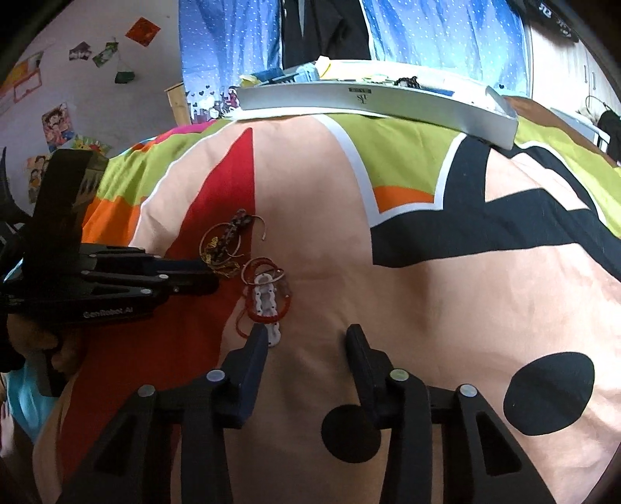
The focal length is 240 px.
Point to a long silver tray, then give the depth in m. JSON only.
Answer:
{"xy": [372, 101], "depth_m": 0.188}

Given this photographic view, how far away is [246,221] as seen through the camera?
0.690 feet

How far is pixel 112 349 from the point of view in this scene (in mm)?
119

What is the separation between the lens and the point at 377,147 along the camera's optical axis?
187 millimetres

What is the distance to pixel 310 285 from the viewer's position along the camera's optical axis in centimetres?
15.9

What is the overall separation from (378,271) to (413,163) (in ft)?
0.34

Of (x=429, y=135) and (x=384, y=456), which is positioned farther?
(x=429, y=135)

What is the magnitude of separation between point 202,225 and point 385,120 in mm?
214

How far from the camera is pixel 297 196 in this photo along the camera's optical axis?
203 mm

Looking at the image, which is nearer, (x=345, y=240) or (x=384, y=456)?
(x=384, y=456)

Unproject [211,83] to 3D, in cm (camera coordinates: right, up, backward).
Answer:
(-49.1, 96.5, -87.6)

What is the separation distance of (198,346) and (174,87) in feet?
5.83

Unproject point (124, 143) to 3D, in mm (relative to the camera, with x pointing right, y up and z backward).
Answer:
(-1606, 1115, -1410)

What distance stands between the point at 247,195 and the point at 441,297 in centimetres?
19.2

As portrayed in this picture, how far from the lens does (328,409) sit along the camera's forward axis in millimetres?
89

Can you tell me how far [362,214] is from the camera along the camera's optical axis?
7.02 inches

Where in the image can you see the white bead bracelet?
[268, 302]

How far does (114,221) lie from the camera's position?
24.4 cm

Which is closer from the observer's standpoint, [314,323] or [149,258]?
[314,323]
